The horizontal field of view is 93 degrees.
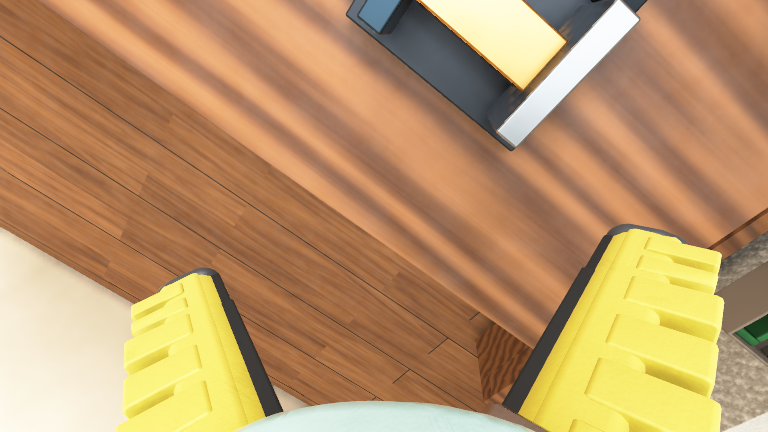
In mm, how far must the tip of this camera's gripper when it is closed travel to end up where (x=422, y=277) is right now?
1217

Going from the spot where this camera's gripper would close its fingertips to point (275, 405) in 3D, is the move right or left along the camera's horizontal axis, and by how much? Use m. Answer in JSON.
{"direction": "left", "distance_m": 0.027}

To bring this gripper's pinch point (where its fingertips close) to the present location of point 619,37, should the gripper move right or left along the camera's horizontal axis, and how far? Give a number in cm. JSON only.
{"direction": "right", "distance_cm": 13.5}

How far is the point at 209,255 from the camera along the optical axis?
1.385m

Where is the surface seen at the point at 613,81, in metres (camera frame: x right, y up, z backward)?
(0.190, 0.111, -0.303)

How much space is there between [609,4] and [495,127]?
0.093 m

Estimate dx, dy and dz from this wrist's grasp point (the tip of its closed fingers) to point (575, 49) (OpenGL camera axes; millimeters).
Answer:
(111, 125, -109)

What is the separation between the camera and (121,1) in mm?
322

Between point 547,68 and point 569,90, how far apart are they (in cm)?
2.1

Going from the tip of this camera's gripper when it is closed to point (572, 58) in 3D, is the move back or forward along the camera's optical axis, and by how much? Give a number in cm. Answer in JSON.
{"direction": "forward", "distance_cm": 11.1}

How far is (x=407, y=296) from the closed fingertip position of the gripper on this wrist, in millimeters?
1273

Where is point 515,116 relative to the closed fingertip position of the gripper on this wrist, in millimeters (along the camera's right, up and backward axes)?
(82, 90, -131)

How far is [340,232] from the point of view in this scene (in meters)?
1.268

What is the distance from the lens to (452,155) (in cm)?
34.7

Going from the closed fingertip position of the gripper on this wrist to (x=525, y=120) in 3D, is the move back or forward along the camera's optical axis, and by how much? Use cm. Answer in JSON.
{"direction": "forward", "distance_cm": 13.1}

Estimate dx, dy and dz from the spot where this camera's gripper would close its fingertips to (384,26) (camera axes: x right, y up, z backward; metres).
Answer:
(-0.006, 0.143, -0.117)

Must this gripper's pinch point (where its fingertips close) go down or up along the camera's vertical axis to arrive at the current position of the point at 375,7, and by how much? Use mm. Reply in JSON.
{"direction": "up", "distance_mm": 153}

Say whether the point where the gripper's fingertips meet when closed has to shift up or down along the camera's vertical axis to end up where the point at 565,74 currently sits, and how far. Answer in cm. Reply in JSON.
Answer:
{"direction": "up", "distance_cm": 11.2}

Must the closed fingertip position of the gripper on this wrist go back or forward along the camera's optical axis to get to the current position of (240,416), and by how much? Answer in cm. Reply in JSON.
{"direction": "back", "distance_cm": 5.1}
